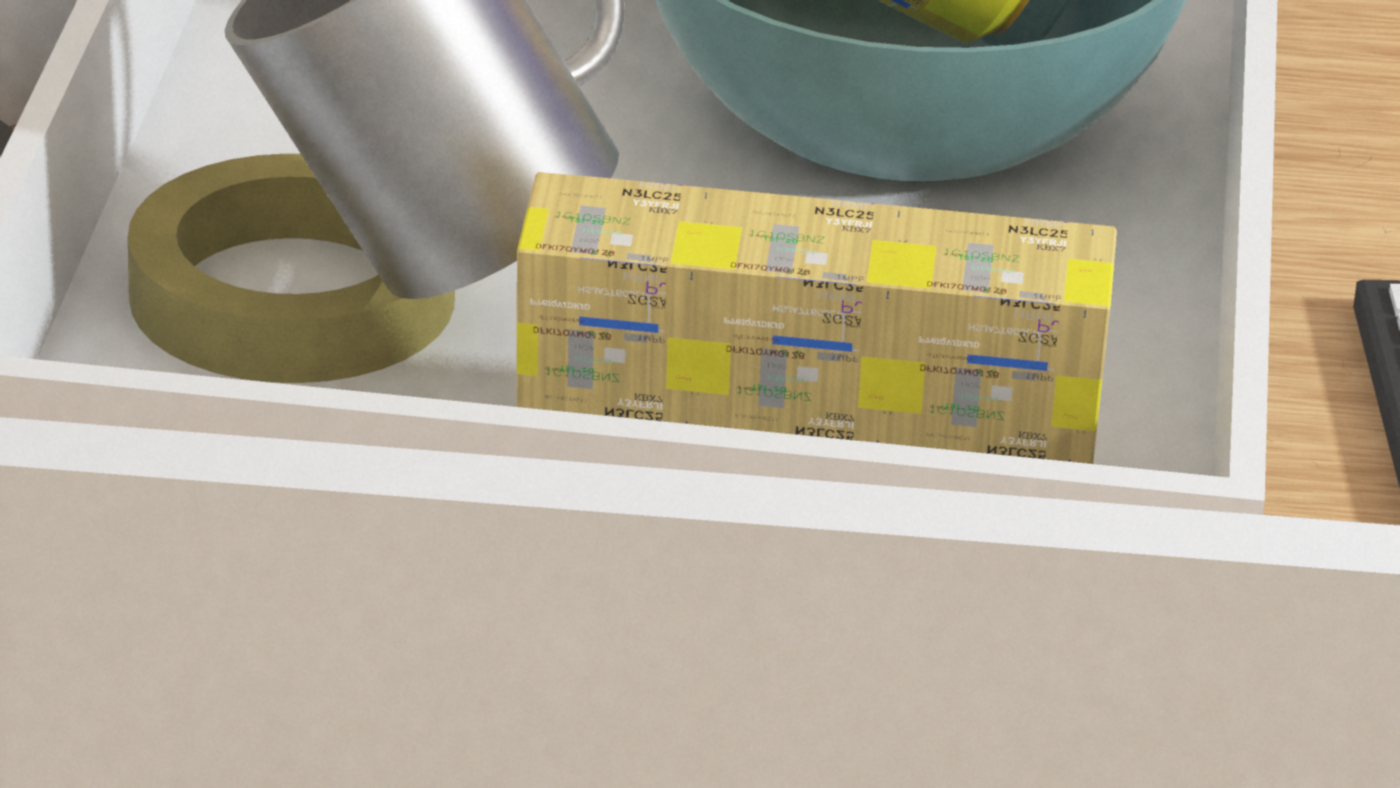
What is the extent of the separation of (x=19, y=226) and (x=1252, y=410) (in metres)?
0.39

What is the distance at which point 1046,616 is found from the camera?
109.9 cm

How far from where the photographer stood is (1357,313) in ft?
5.26

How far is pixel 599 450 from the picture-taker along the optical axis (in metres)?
1.39

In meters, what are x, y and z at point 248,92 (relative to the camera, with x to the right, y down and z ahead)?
(-0.161, -0.107, 1.702)

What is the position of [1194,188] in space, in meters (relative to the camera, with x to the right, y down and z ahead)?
(0.173, -0.072, 1.674)

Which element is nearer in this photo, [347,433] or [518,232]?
[347,433]

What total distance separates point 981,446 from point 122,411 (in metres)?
0.26

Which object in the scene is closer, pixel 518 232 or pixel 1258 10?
pixel 518 232

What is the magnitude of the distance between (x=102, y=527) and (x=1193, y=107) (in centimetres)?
70.7

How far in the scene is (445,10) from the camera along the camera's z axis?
1476 mm

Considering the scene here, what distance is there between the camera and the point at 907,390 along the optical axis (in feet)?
4.78

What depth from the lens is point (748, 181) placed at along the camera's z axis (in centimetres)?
166.4

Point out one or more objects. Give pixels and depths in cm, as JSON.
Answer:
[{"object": "box", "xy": [813, 316], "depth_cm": 144.1}]

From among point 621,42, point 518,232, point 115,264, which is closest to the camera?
point 518,232

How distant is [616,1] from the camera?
1547 mm

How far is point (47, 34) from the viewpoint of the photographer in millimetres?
1671

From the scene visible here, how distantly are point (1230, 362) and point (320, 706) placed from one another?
1.413 feet
